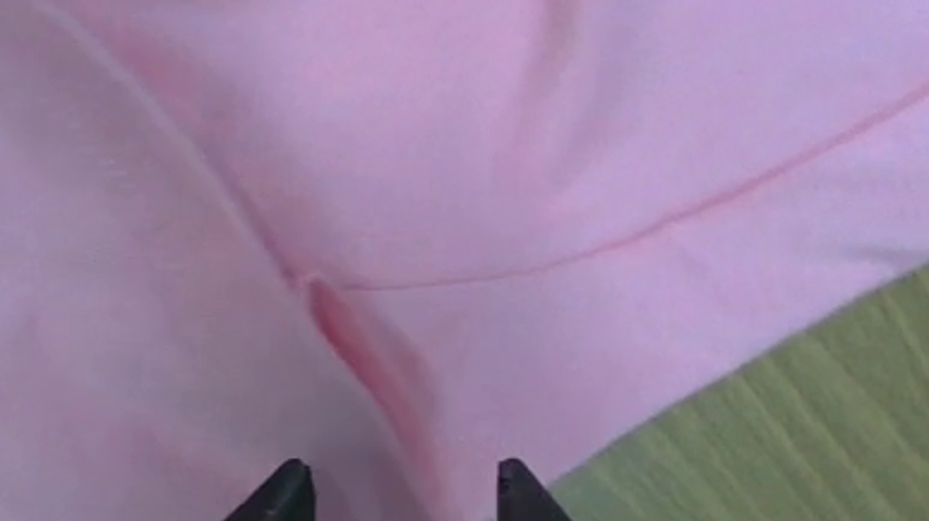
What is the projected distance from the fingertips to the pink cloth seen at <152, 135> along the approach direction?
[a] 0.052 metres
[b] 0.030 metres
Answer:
a
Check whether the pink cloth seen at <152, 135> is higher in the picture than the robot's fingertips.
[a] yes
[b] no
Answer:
a
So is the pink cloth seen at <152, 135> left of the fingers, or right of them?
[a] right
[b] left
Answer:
b
